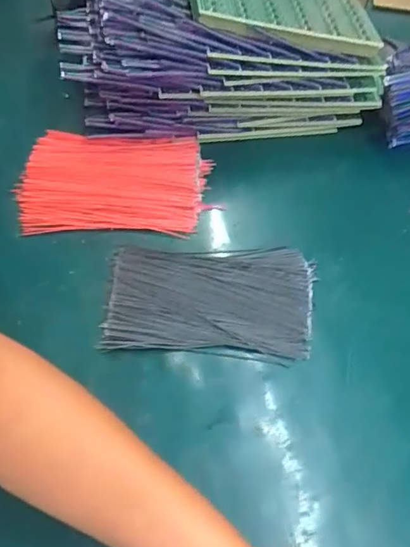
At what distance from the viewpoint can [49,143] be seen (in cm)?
53.9

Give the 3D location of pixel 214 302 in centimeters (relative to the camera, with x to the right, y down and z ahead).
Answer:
(0.8, 2.6, 44.3)

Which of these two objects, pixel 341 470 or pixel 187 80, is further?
pixel 187 80

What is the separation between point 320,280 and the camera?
480 mm

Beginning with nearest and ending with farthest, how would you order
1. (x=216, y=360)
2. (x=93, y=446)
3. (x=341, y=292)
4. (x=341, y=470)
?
(x=93, y=446) < (x=341, y=470) < (x=216, y=360) < (x=341, y=292)

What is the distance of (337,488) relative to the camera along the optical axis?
0.38 meters

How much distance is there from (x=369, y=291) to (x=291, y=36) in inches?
10.21

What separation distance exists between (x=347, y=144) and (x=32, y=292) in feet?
1.29

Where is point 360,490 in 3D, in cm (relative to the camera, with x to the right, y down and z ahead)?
(11.8, 16.4, 37.8)

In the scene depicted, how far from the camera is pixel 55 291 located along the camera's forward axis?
458mm

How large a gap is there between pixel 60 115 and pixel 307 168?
0.972ft

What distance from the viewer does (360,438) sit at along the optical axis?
399 mm

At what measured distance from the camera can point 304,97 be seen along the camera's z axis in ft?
1.78

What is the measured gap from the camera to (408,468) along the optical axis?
0.39 meters

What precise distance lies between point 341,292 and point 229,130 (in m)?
0.23

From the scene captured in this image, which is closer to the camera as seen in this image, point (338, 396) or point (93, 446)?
point (93, 446)

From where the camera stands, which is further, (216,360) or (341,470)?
(216,360)

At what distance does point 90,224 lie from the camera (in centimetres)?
49.6

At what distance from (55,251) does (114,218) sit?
6.7 cm

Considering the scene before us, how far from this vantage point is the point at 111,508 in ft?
0.90

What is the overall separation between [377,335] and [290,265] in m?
0.10

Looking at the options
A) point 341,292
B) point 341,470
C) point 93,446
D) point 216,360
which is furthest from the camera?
point 341,292

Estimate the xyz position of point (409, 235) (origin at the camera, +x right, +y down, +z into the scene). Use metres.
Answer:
(0.209, -0.039, 0.516)
